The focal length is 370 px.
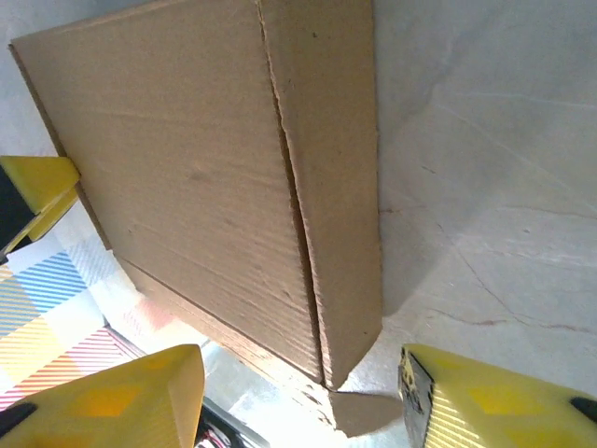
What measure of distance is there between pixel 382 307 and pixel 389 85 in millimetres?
96

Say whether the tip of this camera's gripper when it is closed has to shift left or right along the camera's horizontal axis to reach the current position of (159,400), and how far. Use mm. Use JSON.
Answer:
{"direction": "left", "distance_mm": 27}

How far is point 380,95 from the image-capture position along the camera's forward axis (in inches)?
4.62

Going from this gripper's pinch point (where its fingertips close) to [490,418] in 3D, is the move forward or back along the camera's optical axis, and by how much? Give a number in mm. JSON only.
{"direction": "back", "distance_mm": 33}

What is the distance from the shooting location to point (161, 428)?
0.224 feet

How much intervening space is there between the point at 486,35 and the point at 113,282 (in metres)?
0.511

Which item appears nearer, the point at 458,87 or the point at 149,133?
the point at 458,87

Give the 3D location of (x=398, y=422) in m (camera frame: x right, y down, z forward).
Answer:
(0.058, 0.110, 0.203)

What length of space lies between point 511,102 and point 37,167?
231 millimetres

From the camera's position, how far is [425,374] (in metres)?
0.075

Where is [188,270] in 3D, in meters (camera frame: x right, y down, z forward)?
(-0.053, 0.023, 0.186)

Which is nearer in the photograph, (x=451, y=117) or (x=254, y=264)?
(x=451, y=117)

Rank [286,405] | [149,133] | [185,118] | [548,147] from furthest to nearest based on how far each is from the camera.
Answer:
1. [286,405]
2. [149,133]
3. [185,118]
4. [548,147]

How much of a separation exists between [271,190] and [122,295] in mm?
457

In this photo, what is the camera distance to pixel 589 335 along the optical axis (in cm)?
11.0

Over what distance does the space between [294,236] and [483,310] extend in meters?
0.075

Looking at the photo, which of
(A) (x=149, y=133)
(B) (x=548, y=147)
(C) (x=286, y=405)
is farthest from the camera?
(C) (x=286, y=405)

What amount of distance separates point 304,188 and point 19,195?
0.180 metres

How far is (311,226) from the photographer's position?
11.0 centimetres

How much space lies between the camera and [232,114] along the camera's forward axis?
106 millimetres

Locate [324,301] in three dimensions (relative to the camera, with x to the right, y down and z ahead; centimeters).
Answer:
(1.0, 2.6, 12.5)

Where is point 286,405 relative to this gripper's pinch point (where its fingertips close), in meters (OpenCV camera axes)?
(-0.007, 0.111, 0.204)

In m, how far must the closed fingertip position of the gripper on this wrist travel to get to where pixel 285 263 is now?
0.039

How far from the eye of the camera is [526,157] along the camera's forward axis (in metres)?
0.099

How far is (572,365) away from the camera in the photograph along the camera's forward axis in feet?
0.389

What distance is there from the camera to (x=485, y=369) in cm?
7.5

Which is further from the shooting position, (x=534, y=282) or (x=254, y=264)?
(x=254, y=264)
